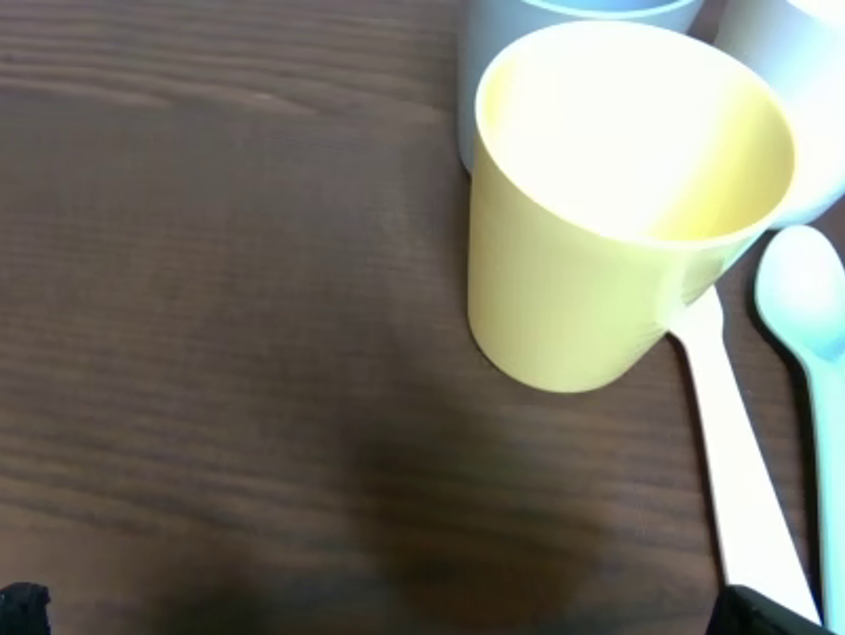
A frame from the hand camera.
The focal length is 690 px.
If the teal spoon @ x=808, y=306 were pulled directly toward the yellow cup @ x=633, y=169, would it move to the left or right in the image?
left
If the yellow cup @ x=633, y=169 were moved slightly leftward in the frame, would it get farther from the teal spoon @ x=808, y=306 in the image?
yes
